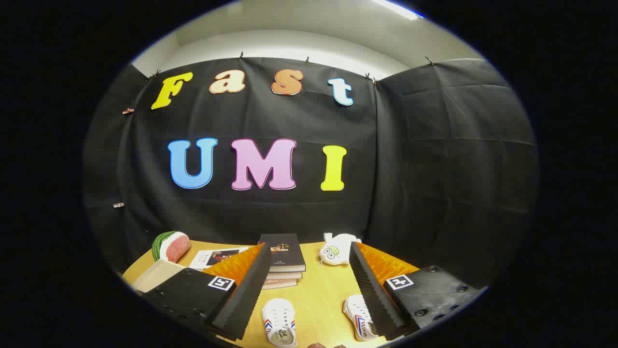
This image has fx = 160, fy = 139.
The distance between the lens and the spot at pixel (253, 161) is 0.828 metres.
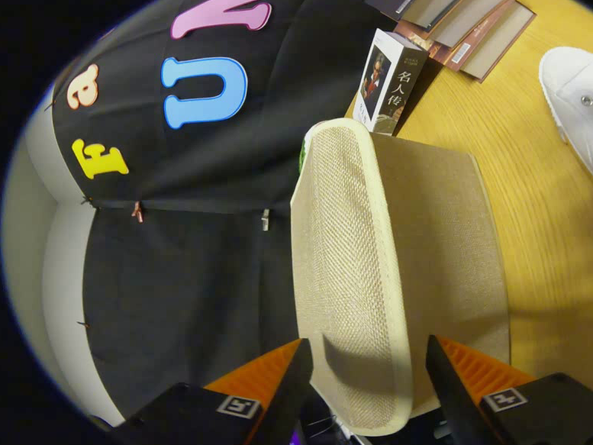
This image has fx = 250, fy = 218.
The distance between the lens and the bench at (545, 246) is 0.130 metres.
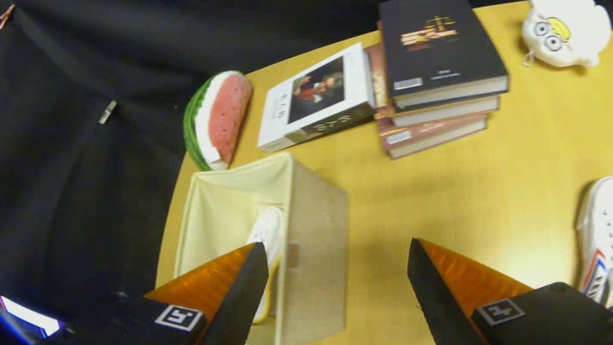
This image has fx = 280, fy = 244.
The distance between the lens and the white plush toy at (565, 27) is 0.244 metres.
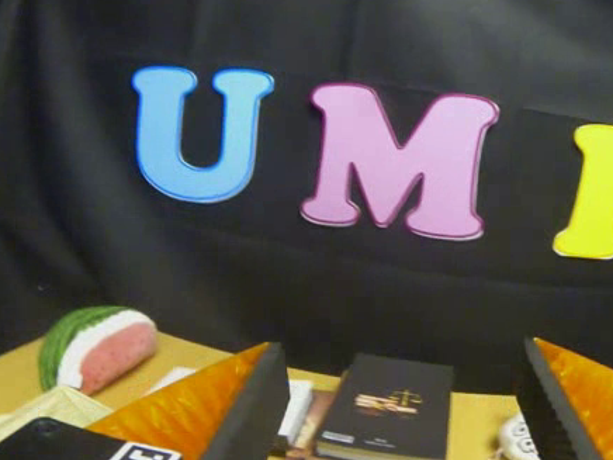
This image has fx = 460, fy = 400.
The distance between the lens and the watermelon-slice toy at (100, 348) is 0.725 metres.
